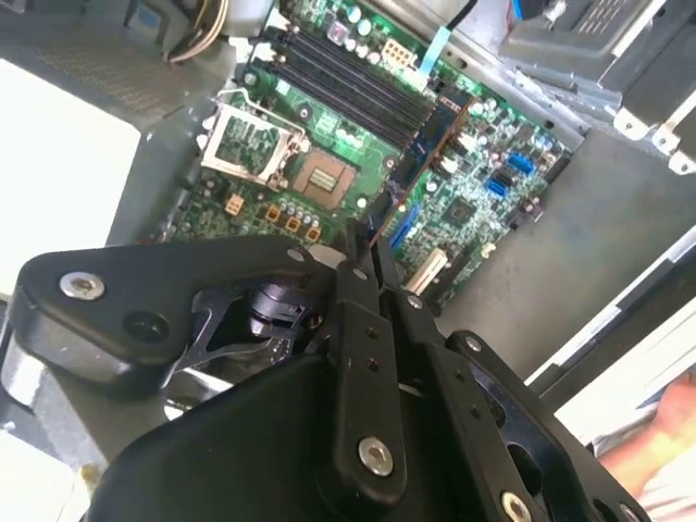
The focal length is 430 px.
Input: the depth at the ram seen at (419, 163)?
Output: 145 mm.
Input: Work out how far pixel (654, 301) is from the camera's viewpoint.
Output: 210 mm.
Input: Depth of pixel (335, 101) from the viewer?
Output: 307 mm.
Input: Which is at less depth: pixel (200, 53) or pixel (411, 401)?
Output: Pixel (411, 401).
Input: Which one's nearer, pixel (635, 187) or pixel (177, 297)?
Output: Pixel (177, 297).
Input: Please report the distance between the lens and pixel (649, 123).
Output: 184 mm.
